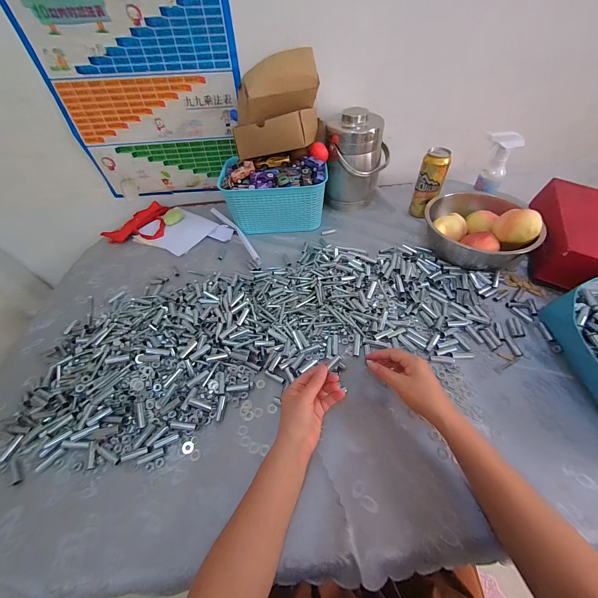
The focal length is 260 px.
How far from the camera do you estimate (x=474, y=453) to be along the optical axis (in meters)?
0.32

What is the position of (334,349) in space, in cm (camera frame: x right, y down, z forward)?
(6.8, 9.4, 49.9)

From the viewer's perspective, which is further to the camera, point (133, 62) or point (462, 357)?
point (133, 62)

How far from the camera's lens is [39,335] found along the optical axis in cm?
56.3

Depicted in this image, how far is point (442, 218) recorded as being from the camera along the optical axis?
63.6cm

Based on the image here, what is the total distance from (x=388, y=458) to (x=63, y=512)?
46.5 cm

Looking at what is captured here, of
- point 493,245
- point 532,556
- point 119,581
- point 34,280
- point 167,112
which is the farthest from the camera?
point 34,280

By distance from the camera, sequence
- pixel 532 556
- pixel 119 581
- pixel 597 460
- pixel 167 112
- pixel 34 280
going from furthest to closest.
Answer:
pixel 34 280 > pixel 167 112 > pixel 597 460 > pixel 119 581 > pixel 532 556

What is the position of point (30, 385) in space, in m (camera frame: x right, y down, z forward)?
(-0.490, 0.157, 0.483)

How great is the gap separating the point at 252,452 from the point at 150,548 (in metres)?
0.16

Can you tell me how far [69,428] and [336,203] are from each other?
0.79 meters

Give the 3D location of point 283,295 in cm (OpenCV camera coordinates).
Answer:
(-3.3, -0.7, 56.6)

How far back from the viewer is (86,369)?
1.573ft

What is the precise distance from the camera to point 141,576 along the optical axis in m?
0.33

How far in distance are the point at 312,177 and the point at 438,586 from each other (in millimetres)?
835

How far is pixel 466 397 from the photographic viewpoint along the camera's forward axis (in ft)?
1.44

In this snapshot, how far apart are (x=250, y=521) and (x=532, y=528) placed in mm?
306

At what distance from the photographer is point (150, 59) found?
626mm

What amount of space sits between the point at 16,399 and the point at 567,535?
0.79 m

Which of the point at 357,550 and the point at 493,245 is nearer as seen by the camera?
the point at 357,550

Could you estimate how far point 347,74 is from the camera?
2.297ft

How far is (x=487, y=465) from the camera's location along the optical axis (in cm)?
31.0
